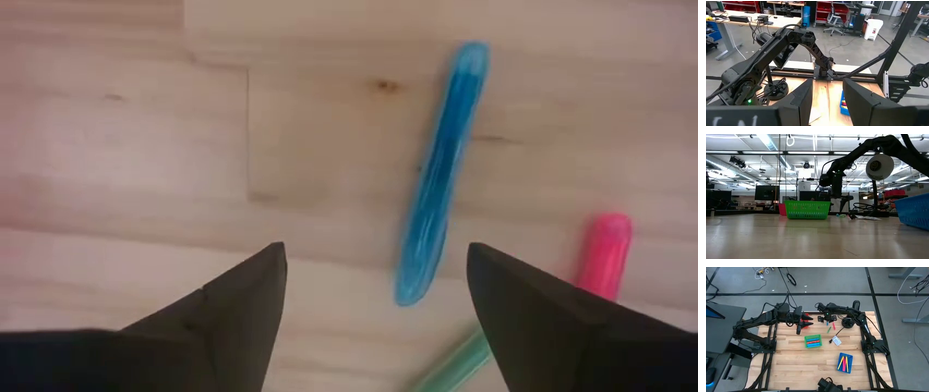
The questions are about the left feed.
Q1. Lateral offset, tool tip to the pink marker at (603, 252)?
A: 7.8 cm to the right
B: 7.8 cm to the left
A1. A

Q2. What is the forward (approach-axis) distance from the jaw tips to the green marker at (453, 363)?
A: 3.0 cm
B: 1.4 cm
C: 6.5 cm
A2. B

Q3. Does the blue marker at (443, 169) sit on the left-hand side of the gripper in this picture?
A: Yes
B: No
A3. B

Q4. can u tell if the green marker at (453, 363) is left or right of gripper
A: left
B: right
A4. B

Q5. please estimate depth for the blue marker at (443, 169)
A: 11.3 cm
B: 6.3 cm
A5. A

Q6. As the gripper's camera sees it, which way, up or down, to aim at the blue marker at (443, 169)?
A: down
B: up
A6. B

